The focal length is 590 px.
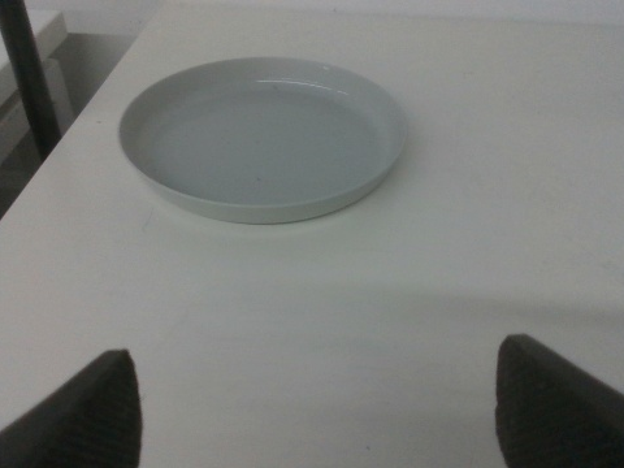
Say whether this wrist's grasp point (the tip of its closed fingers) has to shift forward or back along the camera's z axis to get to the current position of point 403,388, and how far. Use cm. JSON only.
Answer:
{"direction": "forward", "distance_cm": 13.0}

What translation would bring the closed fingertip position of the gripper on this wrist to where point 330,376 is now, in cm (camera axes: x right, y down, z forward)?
(0.5, 3.2, 13.5)

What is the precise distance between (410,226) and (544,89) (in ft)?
0.696

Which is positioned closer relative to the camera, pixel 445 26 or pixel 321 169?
pixel 321 169

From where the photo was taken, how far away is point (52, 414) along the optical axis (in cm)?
8.8

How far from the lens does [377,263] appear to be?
12.18 inches

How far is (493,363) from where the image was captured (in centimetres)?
25.9

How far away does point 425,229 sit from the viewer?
0.331 meters

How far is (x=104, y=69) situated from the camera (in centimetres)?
65.0

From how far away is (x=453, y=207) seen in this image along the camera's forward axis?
0.346 m

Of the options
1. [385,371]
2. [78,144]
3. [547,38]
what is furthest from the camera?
[547,38]

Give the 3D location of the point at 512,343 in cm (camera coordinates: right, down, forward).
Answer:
(3.8, 2.1, 11.2)

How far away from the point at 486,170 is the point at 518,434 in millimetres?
286

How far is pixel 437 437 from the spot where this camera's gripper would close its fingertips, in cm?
13.2

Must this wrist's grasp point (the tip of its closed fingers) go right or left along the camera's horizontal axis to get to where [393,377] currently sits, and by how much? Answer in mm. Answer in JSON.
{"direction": "right", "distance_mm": 32}

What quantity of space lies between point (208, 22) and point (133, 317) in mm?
379

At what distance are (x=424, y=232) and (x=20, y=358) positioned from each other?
211 mm

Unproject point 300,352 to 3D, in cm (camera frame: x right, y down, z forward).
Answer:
(-0.5, 5.3, 26.4)

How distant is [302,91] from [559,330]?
0.262 m

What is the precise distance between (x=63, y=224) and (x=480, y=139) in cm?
27.2

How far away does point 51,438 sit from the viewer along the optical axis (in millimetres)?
81

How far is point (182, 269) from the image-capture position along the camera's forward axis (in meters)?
0.306

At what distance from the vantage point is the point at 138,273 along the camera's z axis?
0.303 meters

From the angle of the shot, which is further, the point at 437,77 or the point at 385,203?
the point at 437,77

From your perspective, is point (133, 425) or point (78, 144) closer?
point (133, 425)

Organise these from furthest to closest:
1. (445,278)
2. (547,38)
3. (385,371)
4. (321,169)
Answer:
(547,38) > (321,169) > (445,278) > (385,371)

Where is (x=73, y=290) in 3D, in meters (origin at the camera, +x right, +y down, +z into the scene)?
(-0.119, 0.028, 0.293)
